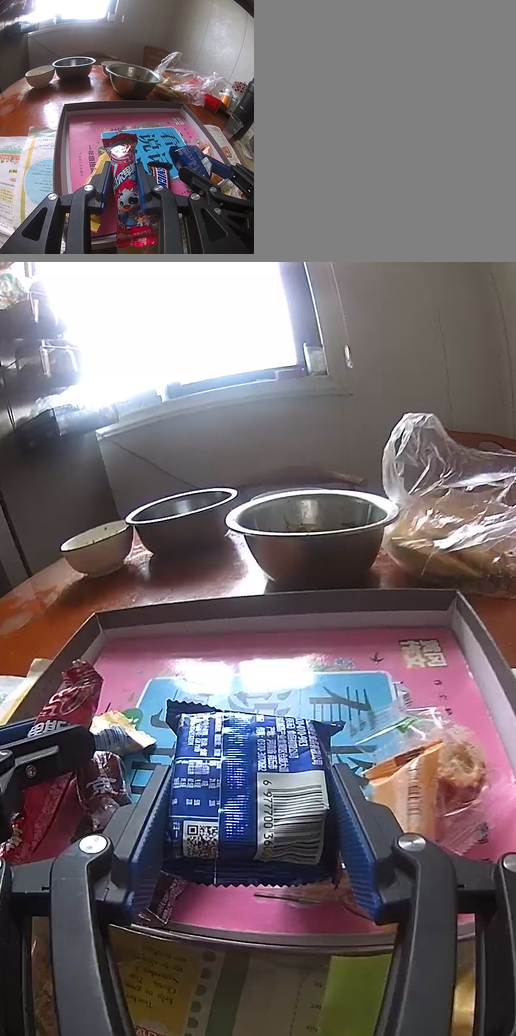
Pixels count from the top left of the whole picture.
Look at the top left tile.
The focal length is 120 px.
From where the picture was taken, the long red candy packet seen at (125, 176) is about 4.0 inches away.
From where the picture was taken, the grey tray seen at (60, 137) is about 6.4 inches away.
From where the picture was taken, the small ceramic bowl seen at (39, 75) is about 10.8 inches away.
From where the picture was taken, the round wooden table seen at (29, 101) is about 10.3 inches away.
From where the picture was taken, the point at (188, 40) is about 34.2 inches away.
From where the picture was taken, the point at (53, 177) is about 4.3 inches away.
